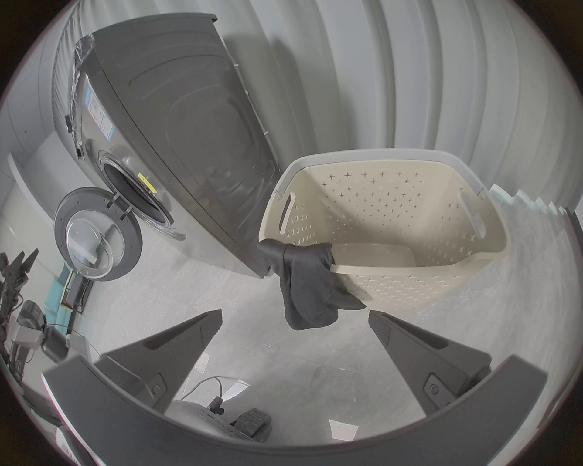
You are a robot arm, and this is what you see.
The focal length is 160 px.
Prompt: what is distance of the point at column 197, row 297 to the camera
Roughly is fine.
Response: 25 inches.

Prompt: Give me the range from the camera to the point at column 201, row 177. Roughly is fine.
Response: 12 inches.

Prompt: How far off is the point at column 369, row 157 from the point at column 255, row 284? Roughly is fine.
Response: 22 inches.

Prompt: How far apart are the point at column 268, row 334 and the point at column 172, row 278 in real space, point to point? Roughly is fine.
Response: 27 inches.

